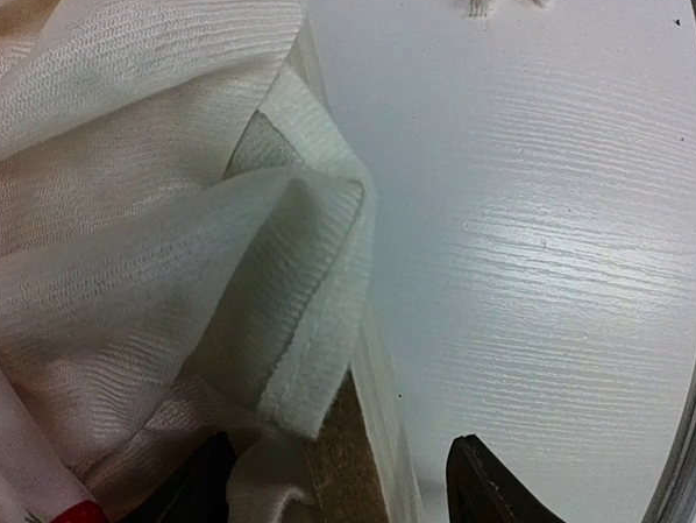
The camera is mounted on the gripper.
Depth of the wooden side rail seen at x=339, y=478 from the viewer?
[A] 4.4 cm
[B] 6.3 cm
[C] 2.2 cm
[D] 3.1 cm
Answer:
[B] 6.3 cm
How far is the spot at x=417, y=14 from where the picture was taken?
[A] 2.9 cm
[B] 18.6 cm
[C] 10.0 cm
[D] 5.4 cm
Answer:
[B] 18.6 cm
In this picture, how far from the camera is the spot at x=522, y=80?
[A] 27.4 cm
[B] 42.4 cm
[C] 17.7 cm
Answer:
[C] 17.7 cm
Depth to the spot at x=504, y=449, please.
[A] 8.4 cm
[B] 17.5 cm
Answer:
[B] 17.5 cm
